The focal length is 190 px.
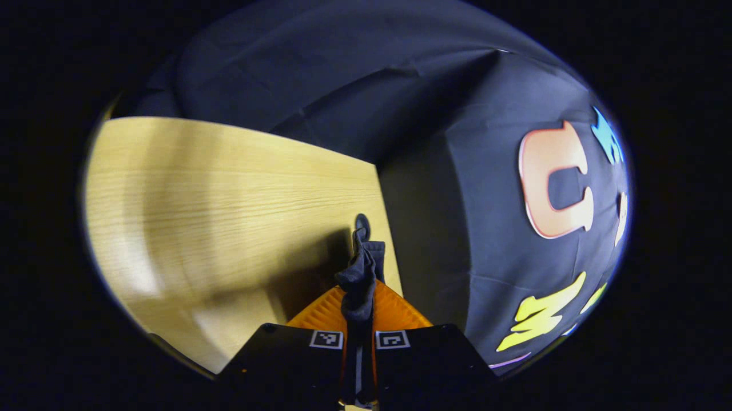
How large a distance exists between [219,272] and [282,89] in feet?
1.54

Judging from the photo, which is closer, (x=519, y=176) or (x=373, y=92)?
(x=519, y=176)

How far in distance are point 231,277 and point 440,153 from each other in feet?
1.33

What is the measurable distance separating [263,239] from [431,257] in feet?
1.17

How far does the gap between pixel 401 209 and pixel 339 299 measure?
340 mm

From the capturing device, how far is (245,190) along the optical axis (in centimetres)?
14.2

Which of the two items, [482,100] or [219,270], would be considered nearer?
[219,270]

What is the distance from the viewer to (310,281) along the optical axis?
0.596 ft

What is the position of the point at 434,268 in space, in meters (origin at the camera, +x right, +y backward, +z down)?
(0.161, -0.385, 0.156)

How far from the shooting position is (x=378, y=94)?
1.250 ft

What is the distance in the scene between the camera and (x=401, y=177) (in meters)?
0.41

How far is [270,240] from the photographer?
15.3cm

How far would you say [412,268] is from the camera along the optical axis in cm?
42.2

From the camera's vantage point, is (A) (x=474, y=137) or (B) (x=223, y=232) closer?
(B) (x=223, y=232)

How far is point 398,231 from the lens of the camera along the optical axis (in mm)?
436

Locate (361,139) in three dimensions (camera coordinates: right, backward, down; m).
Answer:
(-0.012, -0.454, -0.212)

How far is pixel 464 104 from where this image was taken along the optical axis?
0.985 feet

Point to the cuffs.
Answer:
(361,268)
